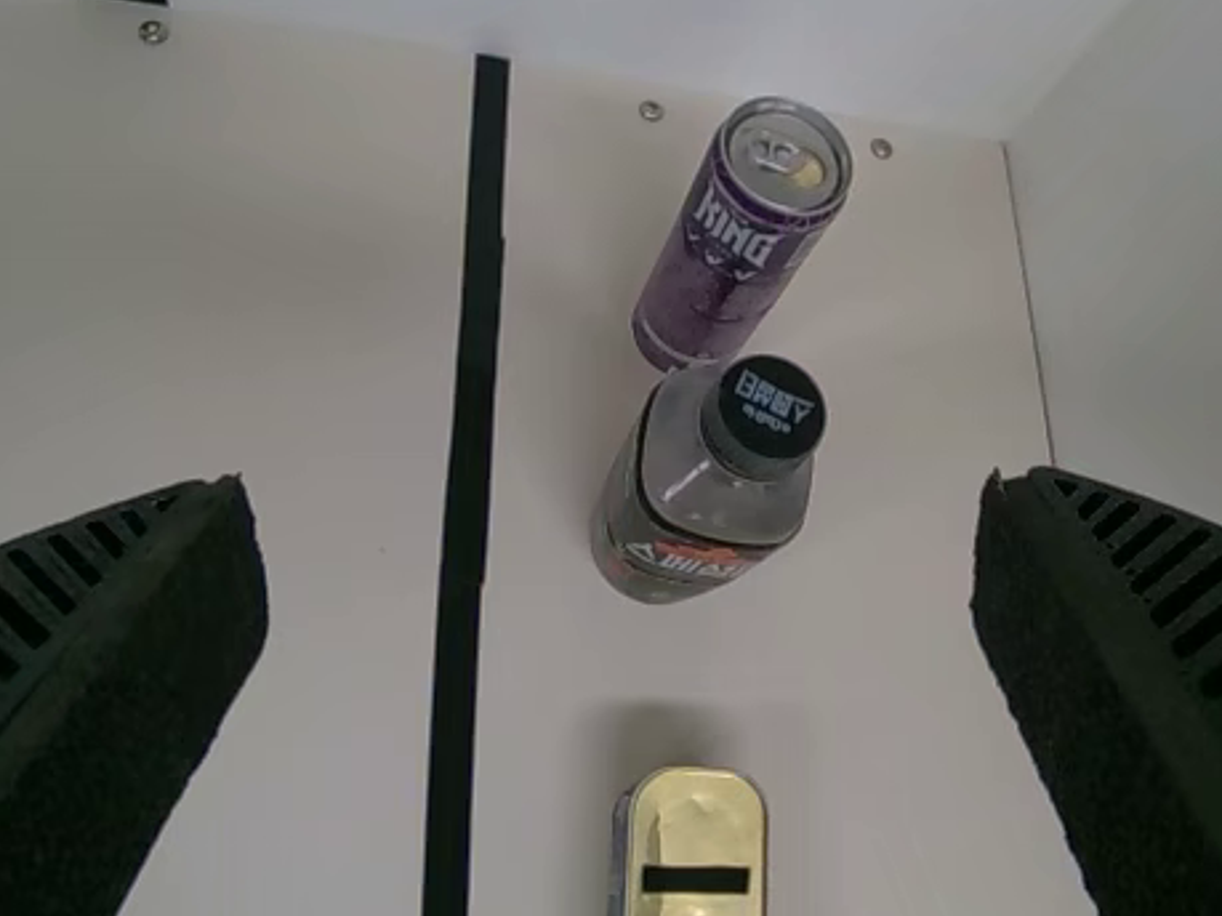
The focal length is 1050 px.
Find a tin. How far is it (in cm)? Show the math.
Location: (688, 834)
Opposite edges: (608, 910), (765, 910)
Size in pixels = 765 − 608 = 157 px
Real size ≈ 6.1 cm
Depth = focal length × real size ÷ size in pixels = 1050 × 6.1 ÷ 157 = 40.8 cm
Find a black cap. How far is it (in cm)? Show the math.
Location: (765, 411)
Opposite edges: (730, 466), (799, 368)
Size in pixels = √((799 − 730)² + (466 − 368)²) = 120 px
Real size ≈ 4.1 cm
Depth = focal length × real size ÷ size in pixels = 1050 × 4.1 ÷ 120 = 35.9 cm
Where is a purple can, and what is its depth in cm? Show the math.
Location: (773, 182)
Opposite edges: (682, 213), (797, 267)
Size in pixels = √((797 − 682)² + (267 − 213)²) = 127 px
Real size ≈ 5.2 cm
Depth = focal length × real size ÷ size in pixels = 1050 × 5.2 ÷ 127 = 43.0 cm
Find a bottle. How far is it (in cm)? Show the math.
Location: (706, 491)
Opposite edges: (627, 445), (802, 517)
Size in pixels = √((802 − 627)² + (517 − 445)²) = 189 px
Real size ≈ 6.9 cm
Depth = focal length × real size ÷ size in pixels = 1050 × 6.9 ÷ 189 = 38.3 cm
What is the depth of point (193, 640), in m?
0.10
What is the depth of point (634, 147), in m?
0.57
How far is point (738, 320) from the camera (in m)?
0.48
